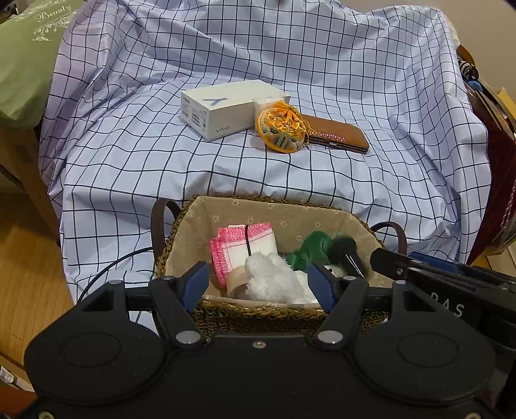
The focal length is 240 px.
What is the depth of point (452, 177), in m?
0.336
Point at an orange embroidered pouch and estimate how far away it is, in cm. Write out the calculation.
Position in the image: (282, 128)
Edges: (265, 109), (300, 150)
Apparent span = √((300 − 265)² + (150 − 109)²) = 54 px
Actual span ≈ 8.2 cm
Distance = focal length × actual span / apparent span = 240 × 8.2 / 54 = 36.4 cm
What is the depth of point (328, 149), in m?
0.398
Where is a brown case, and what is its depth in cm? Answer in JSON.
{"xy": [338, 133], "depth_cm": 40.9}
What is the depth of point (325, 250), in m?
0.287
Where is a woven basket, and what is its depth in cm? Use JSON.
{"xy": [180, 219], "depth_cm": 25.2}
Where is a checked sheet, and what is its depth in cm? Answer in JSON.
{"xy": [322, 180], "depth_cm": 33.3}
